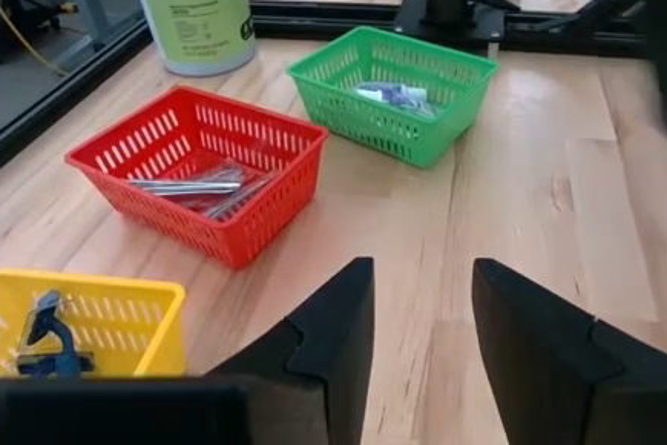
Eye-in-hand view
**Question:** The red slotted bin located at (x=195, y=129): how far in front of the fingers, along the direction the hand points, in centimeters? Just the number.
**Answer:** 31.6

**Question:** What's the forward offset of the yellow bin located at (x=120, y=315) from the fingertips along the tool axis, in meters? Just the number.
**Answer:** 0.132

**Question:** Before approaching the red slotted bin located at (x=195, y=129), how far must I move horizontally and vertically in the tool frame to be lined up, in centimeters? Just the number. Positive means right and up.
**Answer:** -16.8, -3.3

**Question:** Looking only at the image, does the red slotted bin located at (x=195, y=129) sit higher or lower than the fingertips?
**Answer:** higher

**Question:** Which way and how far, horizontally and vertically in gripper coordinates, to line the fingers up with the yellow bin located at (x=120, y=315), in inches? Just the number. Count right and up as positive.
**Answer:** -6.0, -3.7

